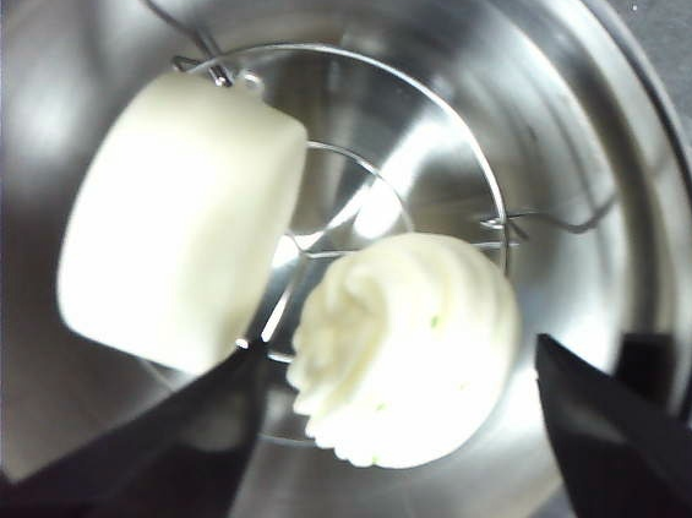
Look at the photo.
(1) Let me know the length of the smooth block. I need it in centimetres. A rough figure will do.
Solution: 6 cm
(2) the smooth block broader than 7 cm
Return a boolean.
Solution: false
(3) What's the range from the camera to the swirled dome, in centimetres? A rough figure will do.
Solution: 11 cm
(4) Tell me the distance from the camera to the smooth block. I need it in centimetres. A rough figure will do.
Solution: 10 cm
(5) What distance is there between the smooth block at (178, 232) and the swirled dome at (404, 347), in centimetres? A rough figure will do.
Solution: 5 cm
